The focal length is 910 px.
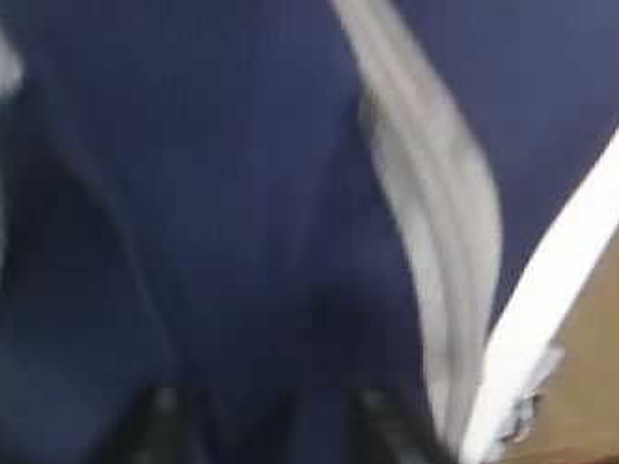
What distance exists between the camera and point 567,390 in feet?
3.68

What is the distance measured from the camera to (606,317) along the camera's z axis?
3.776 ft

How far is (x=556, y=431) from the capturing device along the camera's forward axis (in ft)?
3.63

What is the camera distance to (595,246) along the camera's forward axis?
1.167ft

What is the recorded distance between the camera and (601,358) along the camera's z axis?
113.5 centimetres

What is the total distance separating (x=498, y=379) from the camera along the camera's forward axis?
1.104ft
